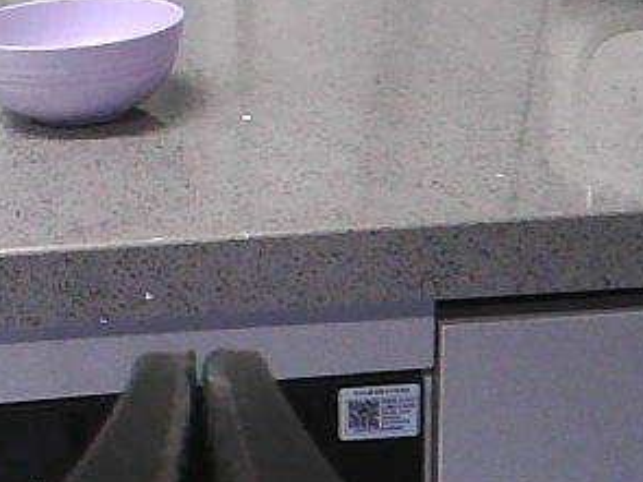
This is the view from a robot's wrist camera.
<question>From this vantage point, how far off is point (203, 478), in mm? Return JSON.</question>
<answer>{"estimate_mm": 103}</answer>
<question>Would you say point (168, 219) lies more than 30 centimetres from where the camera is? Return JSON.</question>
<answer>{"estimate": true}</answer>
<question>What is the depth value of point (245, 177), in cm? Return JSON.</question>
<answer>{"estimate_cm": 54.5}</answer>
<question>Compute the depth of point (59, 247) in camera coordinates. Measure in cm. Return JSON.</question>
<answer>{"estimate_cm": 47.1}</answer>
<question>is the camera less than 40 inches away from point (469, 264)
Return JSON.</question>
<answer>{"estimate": true}</answer>
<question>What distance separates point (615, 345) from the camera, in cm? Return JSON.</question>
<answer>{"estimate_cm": 54.7}</answer>
